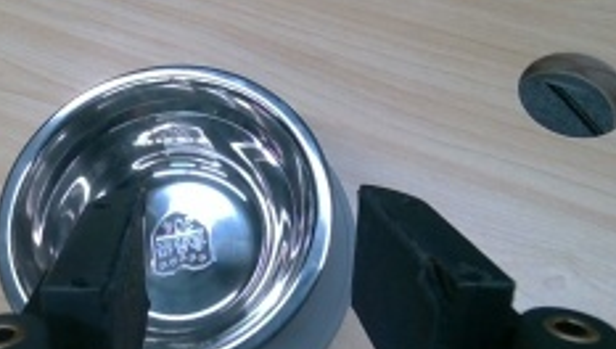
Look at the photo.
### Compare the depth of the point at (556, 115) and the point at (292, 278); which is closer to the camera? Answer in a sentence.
Pretty sure it's the point at (292, 278).

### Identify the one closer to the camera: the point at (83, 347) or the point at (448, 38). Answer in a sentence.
The point at (83, 347) is closer.

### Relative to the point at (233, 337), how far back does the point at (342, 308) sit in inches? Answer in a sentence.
The point at (342, 308) is farther by 2 inches.

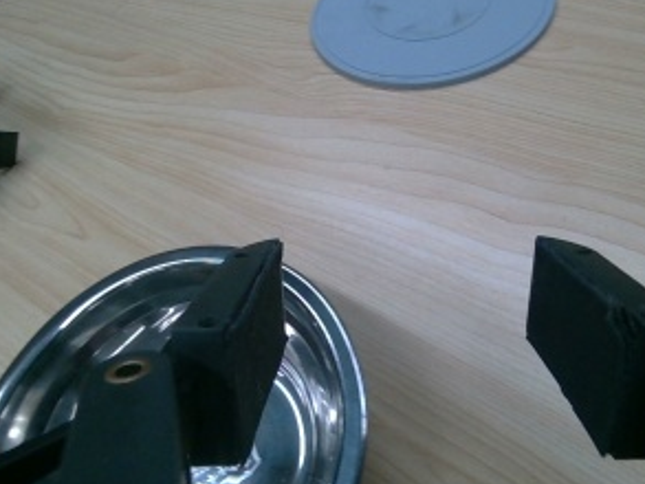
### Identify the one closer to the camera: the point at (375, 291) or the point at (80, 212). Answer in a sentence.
The point at (375, 291) is closer.

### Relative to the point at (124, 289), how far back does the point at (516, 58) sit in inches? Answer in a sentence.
The point at (516, 58) is farther by 3 inches.

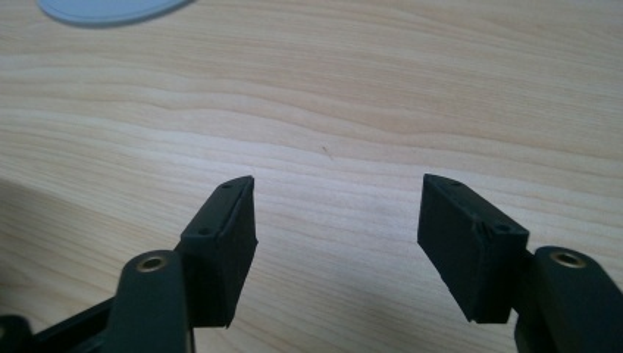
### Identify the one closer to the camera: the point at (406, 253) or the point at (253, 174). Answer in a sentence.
The point at (406, 253) is closer.

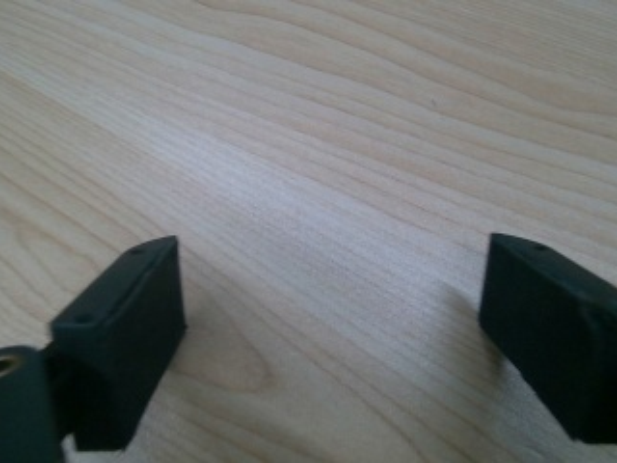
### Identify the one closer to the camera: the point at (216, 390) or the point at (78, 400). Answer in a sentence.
The point at (78, 400) is closer.

